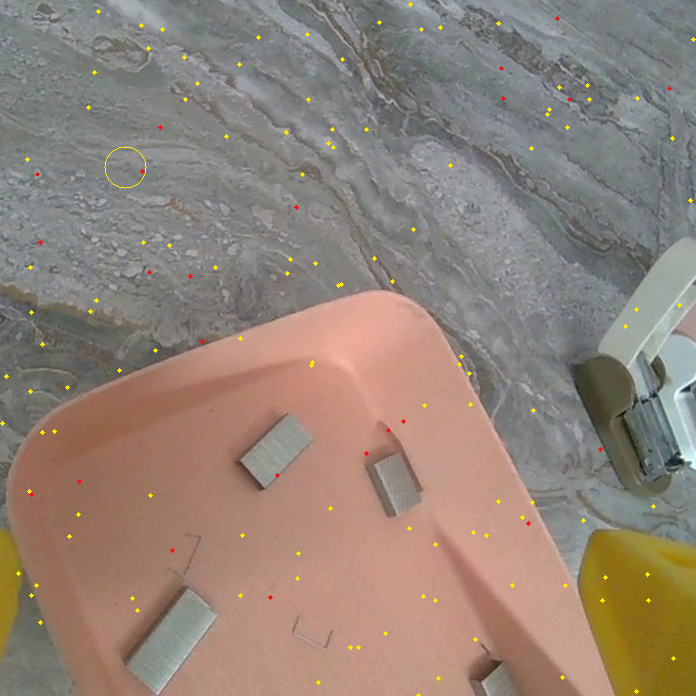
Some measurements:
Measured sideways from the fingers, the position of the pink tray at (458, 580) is 57 mm to the right.
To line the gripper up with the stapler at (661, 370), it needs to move 161 mm to the right.
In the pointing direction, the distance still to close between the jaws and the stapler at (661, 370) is 155 mm.
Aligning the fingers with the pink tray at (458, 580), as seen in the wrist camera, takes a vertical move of 90 mm down.
